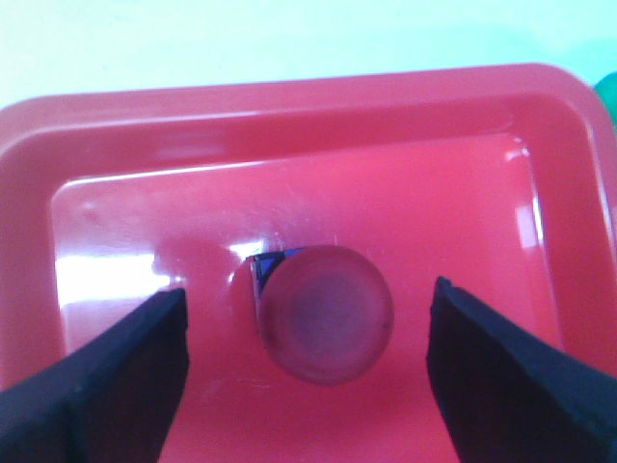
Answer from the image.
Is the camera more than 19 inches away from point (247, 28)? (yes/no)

No

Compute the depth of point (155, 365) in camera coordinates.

0.095 metres

